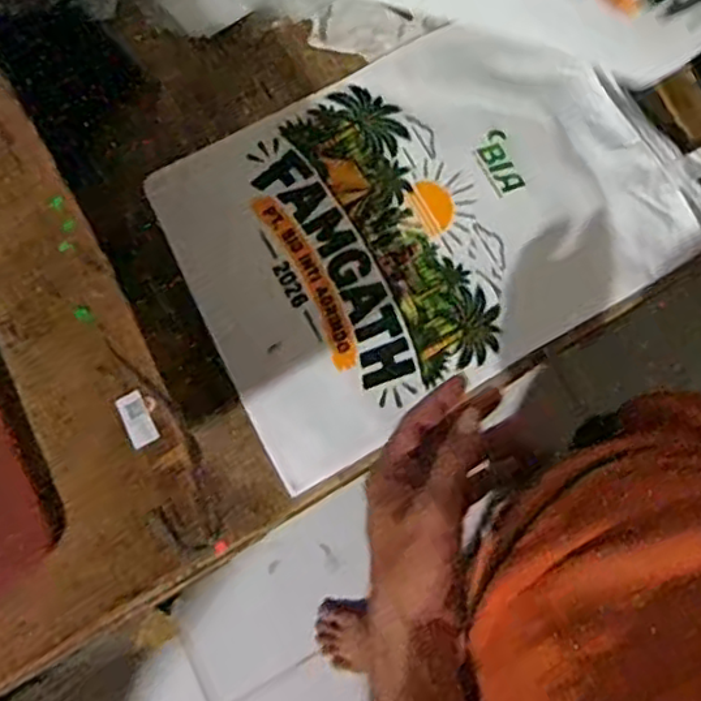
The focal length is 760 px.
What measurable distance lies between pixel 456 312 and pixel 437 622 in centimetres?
27.0

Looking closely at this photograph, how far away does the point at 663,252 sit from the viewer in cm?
62.0

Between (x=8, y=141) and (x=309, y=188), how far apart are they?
241 millimetres

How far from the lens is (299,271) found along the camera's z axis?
0.656 metres

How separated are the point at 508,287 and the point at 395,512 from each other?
9.86 inches

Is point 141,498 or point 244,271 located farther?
point 244,271

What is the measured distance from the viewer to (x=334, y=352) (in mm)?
640

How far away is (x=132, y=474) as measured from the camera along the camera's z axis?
1.595ft

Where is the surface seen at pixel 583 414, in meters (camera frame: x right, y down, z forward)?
(0.192, 0.051, 0.623)

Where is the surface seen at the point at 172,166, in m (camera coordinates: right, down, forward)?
(-0.155, -0.165, 0.673)

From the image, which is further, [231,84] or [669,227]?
[231,84]

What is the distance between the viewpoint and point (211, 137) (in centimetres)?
68.6

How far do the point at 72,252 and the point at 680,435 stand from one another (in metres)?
0.408

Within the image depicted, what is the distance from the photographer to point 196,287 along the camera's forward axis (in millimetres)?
660

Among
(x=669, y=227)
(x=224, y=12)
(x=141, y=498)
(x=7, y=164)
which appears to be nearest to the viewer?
(x=141, y=498)

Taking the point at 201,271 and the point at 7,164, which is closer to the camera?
the point at 7,164

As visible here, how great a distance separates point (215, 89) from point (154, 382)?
0.323m

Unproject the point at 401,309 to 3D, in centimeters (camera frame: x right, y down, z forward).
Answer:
(4.5, -3.7, 64.4)

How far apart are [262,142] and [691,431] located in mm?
430

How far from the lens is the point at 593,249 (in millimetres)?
632

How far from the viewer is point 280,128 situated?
0.679 meters

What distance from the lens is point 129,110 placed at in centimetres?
67.8

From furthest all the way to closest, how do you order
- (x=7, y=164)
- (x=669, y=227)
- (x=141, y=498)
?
(x=669, y=227) > (x=7, y=164) > (x=141, y=498)
